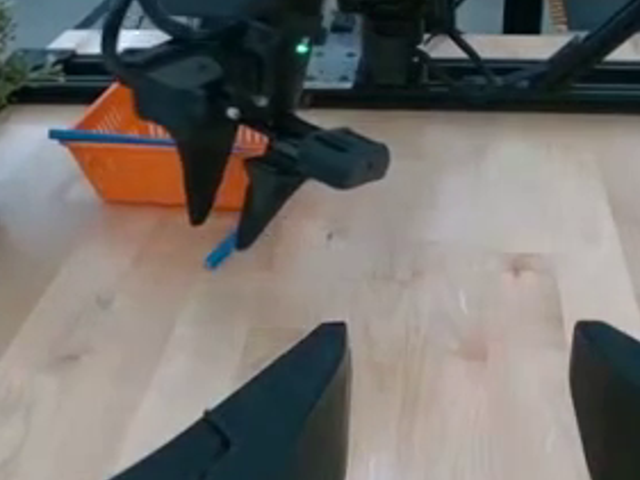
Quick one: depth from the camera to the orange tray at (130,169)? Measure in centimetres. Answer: 54.7
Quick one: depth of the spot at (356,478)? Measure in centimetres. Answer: 36.2
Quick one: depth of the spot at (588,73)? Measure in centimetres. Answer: 65.9
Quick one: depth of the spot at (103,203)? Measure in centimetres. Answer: 57.9
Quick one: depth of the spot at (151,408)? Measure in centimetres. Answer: 41.0
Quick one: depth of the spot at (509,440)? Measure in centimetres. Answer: 37.0
